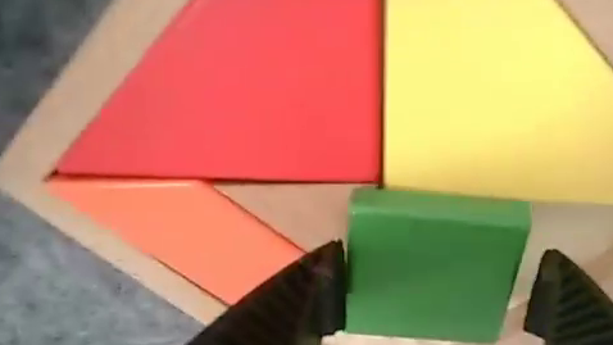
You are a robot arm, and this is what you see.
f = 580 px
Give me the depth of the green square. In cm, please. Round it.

13 cm

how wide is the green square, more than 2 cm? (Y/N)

Y

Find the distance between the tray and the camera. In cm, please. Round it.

11 cm

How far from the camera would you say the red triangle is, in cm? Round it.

11 cm

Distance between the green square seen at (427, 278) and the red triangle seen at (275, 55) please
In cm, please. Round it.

6 cm

